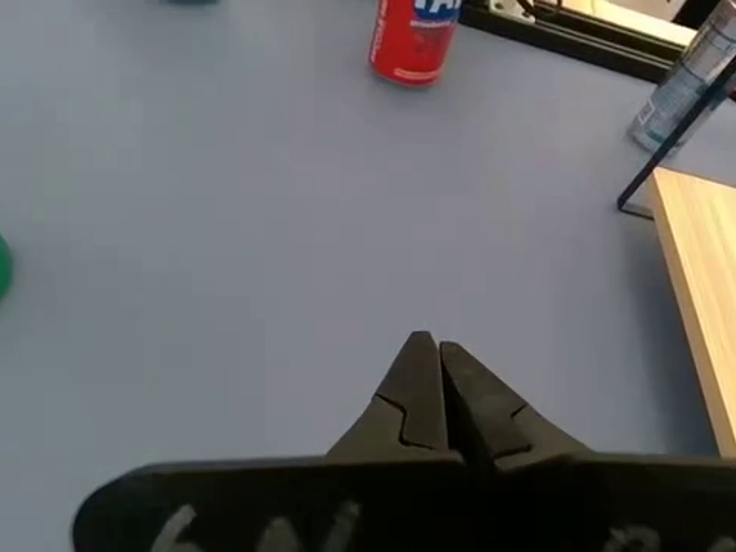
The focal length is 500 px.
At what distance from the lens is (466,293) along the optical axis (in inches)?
12.64

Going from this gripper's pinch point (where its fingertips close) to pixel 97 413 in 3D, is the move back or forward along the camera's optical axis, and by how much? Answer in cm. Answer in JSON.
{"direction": "forward", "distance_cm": 12.9}

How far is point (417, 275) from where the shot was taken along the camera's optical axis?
0.321 metres

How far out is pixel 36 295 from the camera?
265 mm

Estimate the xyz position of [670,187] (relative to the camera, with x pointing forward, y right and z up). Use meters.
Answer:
(0.361, 0.229, 0.067)

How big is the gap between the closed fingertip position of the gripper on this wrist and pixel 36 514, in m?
0.201

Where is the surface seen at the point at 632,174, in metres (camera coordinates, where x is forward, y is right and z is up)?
(0.437, 0.241, 0.093)

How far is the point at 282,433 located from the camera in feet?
0.811

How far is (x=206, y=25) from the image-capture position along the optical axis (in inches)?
17.08

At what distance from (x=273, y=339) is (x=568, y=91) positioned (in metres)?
0.407

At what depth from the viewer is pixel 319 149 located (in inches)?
14.62

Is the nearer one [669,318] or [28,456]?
[28,456]

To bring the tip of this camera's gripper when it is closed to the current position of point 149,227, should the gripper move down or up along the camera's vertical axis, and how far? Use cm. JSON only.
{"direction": "up", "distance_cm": 4.8}

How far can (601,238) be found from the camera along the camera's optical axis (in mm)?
378

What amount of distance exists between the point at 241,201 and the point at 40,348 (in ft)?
0.458

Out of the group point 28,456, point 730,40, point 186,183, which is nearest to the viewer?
point 28,456

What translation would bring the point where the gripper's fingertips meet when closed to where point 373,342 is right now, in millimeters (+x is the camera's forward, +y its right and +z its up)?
(178, -13, -19)

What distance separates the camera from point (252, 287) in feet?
0.958

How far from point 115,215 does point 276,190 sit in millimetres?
99

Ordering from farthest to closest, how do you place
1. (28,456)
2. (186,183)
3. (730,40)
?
(730,40) → (186,183) → (28,456)

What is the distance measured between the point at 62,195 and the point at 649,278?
0.404 metres

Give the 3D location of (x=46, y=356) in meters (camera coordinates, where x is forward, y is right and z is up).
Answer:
(0.248, -0.157, -0.039)

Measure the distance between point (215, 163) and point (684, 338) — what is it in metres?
0.349

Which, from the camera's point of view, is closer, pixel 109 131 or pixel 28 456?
pixel 28 456

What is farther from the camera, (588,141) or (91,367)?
(588,141)

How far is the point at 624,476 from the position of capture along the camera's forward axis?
35 mm

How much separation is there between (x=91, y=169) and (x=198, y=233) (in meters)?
0.084
